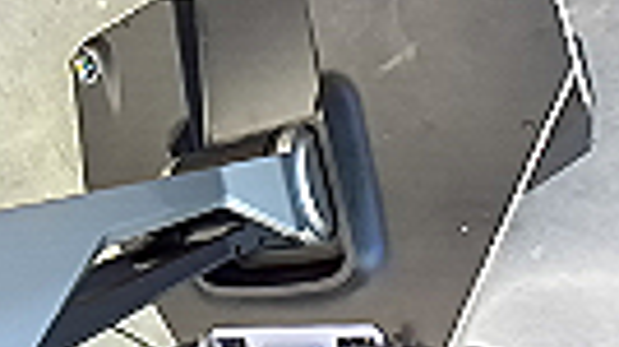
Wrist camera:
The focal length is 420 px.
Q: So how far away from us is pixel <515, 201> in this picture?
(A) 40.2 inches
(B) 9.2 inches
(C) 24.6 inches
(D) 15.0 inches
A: D
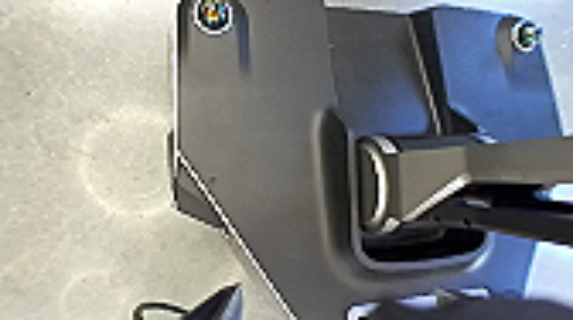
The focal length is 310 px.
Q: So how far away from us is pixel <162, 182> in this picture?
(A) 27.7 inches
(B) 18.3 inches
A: A
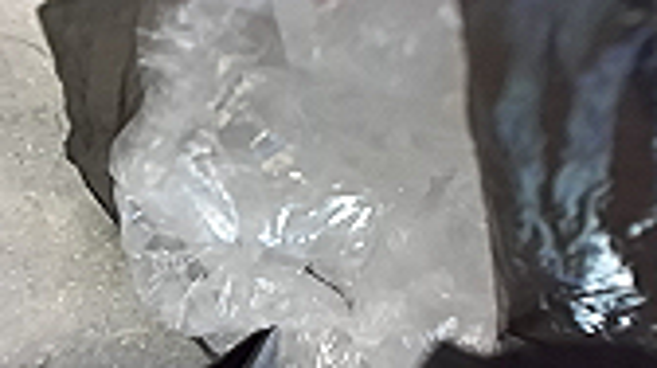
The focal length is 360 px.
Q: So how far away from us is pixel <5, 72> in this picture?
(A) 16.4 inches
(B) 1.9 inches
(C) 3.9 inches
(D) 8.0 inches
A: D
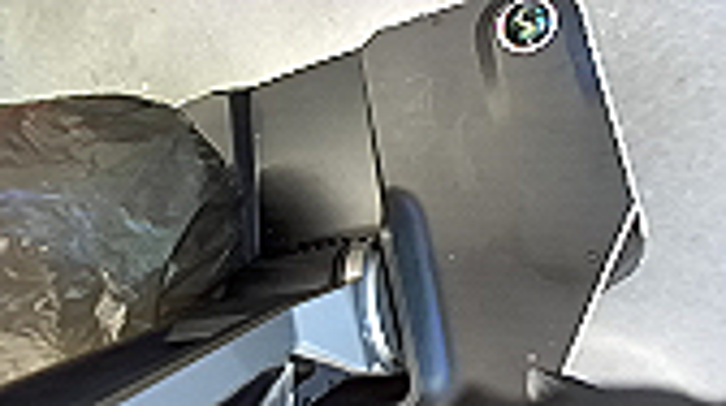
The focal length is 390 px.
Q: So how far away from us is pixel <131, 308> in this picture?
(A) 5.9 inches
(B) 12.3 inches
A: B
